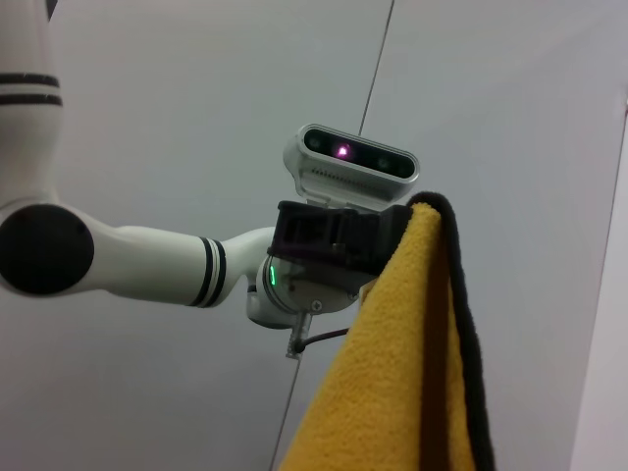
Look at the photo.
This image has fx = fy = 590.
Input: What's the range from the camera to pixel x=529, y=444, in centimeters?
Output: 78.0 cm
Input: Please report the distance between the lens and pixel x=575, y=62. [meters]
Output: 0.867 m
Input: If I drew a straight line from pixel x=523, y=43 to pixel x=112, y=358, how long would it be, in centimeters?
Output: 68.3 cm
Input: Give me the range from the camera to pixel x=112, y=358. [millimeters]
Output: 657 mm
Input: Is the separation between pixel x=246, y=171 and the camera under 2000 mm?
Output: yes
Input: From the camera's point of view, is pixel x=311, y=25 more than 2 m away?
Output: no
